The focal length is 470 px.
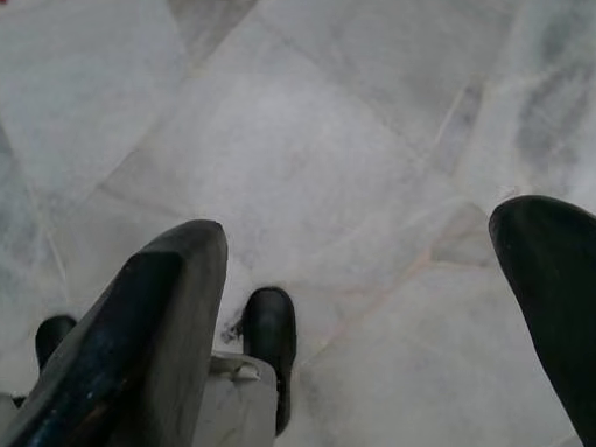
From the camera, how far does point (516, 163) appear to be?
0.640m

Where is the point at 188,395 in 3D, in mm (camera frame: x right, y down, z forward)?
(-18, 27, 75)

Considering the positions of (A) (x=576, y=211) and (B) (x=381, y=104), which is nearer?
(A) (x=576, y=211)

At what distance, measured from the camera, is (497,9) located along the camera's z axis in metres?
0.650

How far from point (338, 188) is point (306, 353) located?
0.747ft

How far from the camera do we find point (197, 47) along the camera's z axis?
26.03 inches

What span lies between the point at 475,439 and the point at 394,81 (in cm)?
49.5

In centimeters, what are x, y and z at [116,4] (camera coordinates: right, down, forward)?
(-27.0, -32.4, 66.9)

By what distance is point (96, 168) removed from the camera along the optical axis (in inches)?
25.96

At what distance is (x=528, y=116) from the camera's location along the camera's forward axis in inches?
25.28

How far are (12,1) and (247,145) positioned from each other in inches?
16.70

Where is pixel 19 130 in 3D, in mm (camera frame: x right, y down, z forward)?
(-407, -136, 665)

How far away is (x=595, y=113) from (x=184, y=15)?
0.597 metres

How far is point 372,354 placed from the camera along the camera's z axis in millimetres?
637

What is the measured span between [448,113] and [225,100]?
1.028ft

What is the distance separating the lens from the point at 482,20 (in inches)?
25.57

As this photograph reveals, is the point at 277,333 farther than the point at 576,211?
Yes

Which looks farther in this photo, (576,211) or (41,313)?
(41,313)

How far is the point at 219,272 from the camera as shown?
0.312 feet

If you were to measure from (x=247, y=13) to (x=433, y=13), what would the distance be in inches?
10.47

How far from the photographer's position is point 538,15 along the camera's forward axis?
64.8 centimetres
